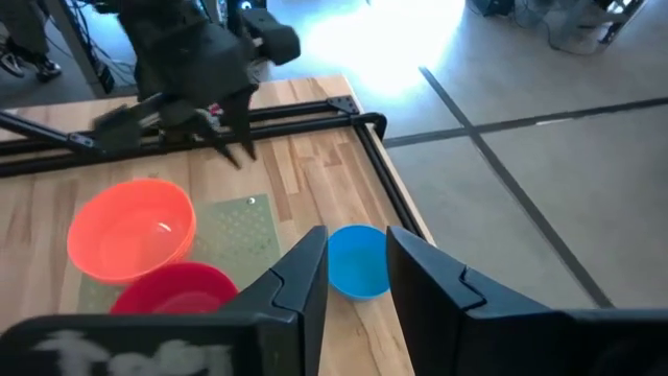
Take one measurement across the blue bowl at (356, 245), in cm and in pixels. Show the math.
True size ≈ 11.4 cm
Opposite edges: (355, 224), (360, 298)
Apparent size = sqrt((360 - 355)^2 + (298 - 224)^2) = 74 px
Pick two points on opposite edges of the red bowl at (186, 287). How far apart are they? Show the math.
True size ≈ 10.0 cm
Opposite edges: (126, 288), (236, 288)
Apparent size = 236 - 126 = 110 px
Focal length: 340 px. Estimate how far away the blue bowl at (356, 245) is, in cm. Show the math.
Distance from the camera = focal length * true size / apparent size = 340 * 11.4 / 74 = 52.4 cm
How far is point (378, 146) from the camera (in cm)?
72.0
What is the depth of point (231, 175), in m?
0.64
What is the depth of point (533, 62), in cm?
275.9
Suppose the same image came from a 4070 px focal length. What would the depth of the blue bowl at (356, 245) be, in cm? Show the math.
Distance from the camera = focal length * true size / apparent size = 4070 * 11.4 / 74 = 627.0 cm
